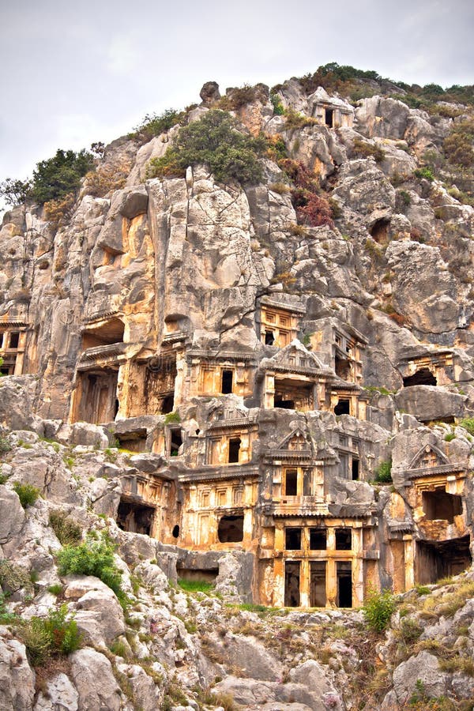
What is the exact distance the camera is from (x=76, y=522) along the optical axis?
31.7 m

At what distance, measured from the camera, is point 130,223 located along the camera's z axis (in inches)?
2586

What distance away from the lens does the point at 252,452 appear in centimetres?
5084

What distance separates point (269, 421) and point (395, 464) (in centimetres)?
772

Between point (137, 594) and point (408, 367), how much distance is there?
36480 mm

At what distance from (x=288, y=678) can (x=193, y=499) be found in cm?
1918

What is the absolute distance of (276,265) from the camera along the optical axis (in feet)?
211

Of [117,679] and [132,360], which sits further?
[132,360]

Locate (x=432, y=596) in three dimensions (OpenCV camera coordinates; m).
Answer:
(7.47, 9.22, 33.16)

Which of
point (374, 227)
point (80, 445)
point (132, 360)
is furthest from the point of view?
point (374, 227)

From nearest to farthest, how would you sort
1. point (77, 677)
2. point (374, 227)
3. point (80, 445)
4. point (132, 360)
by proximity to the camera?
point (77, 677)
point (80, 445)
point (132, 360)
point (374, 227)

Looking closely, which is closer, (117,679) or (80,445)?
(117,679)

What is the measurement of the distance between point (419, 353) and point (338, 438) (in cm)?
1409

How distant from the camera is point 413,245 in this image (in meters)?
67.6

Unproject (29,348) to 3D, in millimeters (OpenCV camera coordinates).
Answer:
(-16495, -534, 69062)

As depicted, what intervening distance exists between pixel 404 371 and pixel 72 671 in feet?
139

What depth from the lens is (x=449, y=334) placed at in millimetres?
64375

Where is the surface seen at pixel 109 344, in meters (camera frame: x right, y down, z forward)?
(-9.27, -0.77, 63.06)

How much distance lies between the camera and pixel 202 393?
187 ft

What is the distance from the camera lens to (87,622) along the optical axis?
88.1 feet

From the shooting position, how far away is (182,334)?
58062mm

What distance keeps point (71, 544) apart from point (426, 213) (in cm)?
5117
